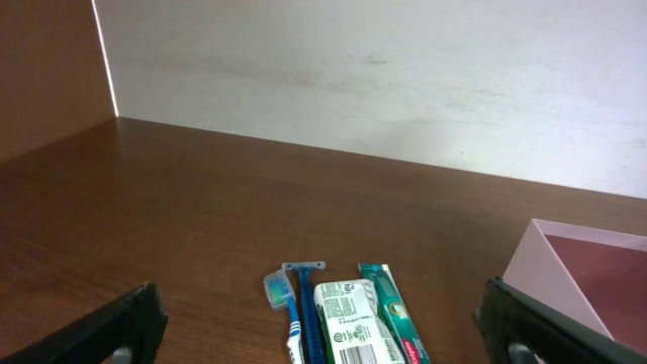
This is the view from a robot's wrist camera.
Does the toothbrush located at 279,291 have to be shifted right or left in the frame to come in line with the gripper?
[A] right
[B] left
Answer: [A] right
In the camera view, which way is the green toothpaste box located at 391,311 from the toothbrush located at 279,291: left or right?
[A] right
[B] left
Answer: [A] right
